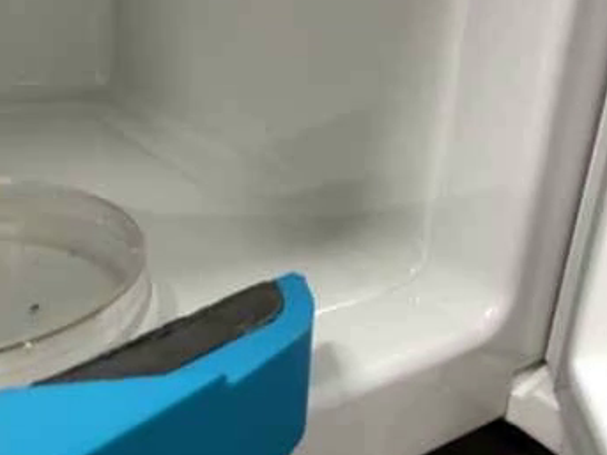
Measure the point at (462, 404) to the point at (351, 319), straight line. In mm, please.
The 3D distance between the point at (462, 404) and the point at (351, 319) comes to 37mm.
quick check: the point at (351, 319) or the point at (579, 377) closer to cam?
Of the point at (351, 319) and the point at (579, 377), the lower depth value goes to the point at (579, 377).
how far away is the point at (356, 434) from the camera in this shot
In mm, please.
The point at (356, 434) sits 192mm from the camera.
